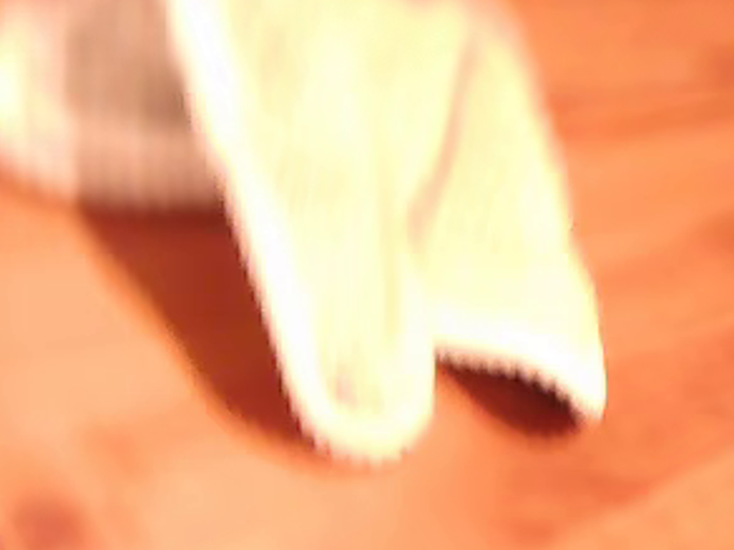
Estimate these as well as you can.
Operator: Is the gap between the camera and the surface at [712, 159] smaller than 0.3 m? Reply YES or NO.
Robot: NO.
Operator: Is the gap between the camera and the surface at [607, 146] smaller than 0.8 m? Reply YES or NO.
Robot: YES.
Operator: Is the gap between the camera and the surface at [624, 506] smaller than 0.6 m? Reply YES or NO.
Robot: YES.
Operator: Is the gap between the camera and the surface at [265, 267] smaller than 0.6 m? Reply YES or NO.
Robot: YES.
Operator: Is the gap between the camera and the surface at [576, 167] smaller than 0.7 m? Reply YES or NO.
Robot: YES.
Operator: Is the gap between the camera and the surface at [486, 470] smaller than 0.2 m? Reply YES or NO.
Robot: NO.
